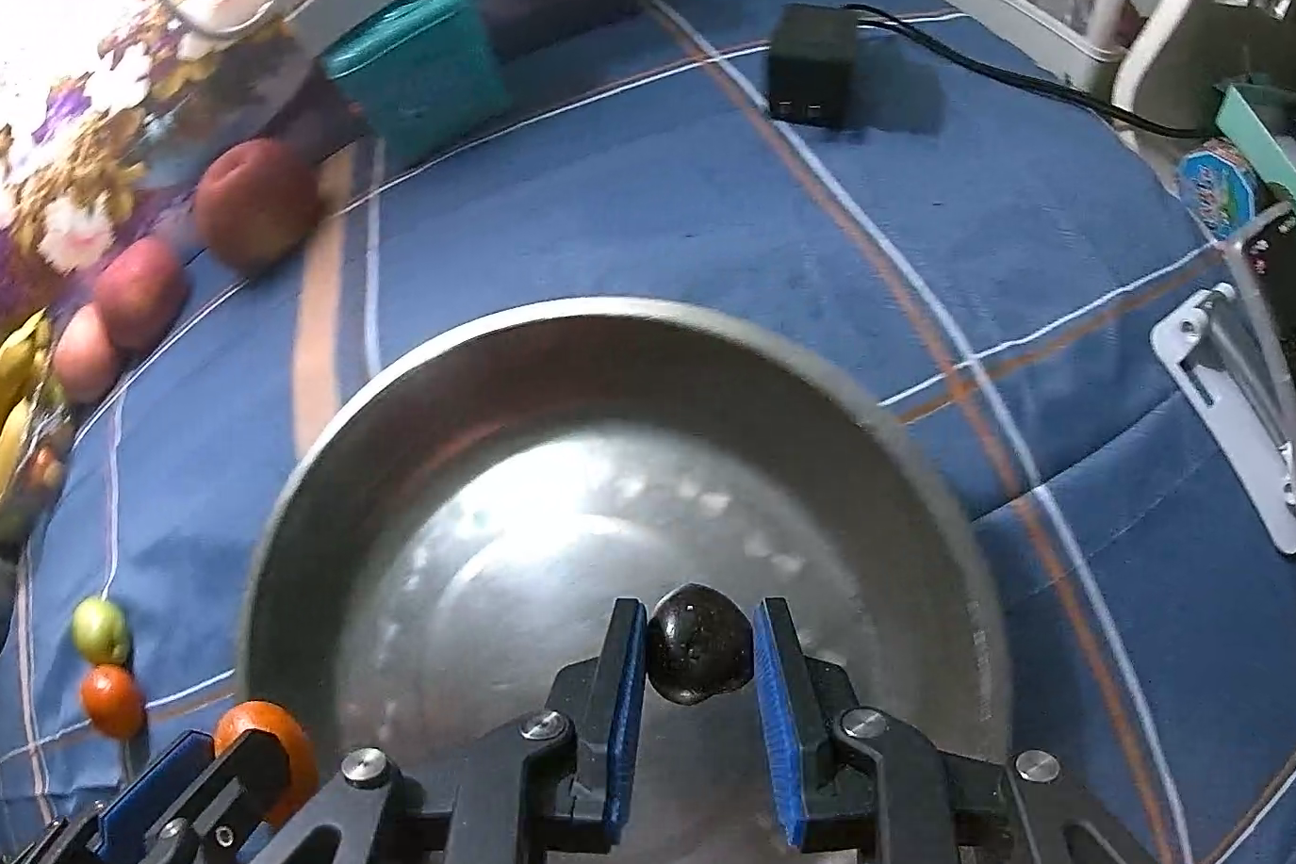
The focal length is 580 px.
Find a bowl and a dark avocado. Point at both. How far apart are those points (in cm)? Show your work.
Bowl: at (470, 377), depth ≈ 17.6 cm
Dark avocado: at (701, 657), depth ≈ 11.3 cm
Difference across the image ≈ 10.0 cm
Depth difference = 17.6 - 11.3 = 6.3 cm
Total distance = √(difference across the image² + depth difference²) = √(10.0² + 6.3²) = 11.8 cm
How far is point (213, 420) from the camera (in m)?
0.216
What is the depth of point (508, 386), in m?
0.180
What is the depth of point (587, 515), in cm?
18.0
